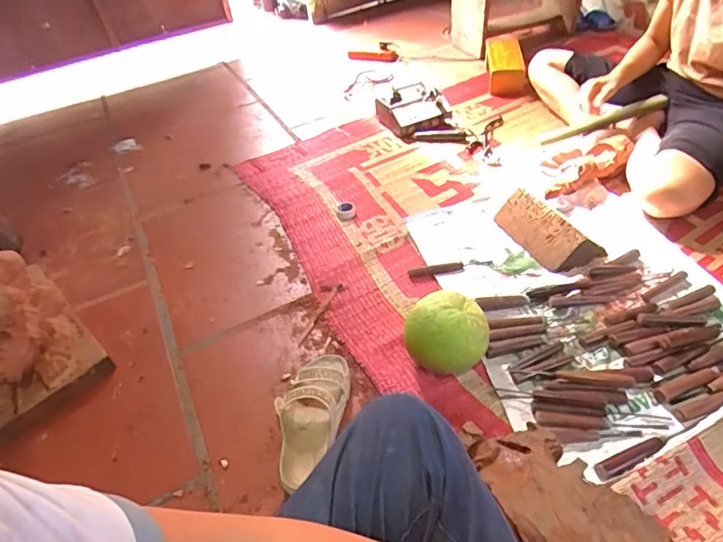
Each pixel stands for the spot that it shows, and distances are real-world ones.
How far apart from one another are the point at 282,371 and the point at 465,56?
51.93 inches

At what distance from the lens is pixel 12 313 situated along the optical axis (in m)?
0.717

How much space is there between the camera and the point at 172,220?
1213mm

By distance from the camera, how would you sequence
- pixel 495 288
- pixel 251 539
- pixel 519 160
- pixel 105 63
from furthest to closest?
pixel 105 63 → pixel 519 160 → pixel 495 288 → pixel 251 539

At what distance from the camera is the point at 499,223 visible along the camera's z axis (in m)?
1.041

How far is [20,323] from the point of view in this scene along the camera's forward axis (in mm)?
759

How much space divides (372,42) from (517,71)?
2.677 ft

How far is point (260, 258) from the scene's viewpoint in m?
1.086

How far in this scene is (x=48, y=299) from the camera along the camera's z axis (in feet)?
3.185

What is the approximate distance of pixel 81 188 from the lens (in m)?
1.472

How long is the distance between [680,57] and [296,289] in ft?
3.356

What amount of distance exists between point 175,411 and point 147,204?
26.85 inches

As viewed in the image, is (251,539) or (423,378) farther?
(423,378)

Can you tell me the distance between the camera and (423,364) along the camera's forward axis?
773mm

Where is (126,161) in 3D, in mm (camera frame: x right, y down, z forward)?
(-744, -346, 1505)

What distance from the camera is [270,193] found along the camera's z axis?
4.171 feet

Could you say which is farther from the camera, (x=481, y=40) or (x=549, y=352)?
(x=481, y=40)

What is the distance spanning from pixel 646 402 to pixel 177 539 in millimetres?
706

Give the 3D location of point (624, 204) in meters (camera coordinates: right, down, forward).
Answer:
(0.558, -0.142, 1.009)

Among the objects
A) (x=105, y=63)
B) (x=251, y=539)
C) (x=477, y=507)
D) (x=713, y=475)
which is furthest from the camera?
(x=105, y=63)

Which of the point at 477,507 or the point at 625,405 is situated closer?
the point at 477,507

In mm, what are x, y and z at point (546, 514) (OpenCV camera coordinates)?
(217, 286, 558)

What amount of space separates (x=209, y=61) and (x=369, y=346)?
163.9cm
